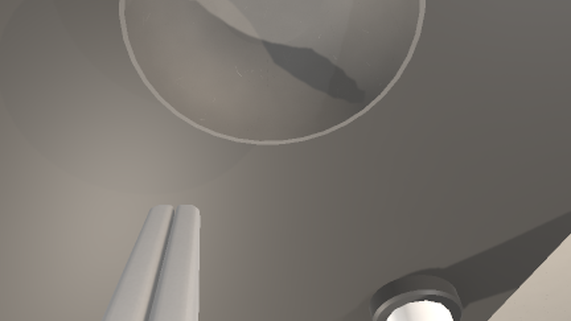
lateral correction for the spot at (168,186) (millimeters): 52 to the left
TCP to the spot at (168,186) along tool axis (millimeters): 213
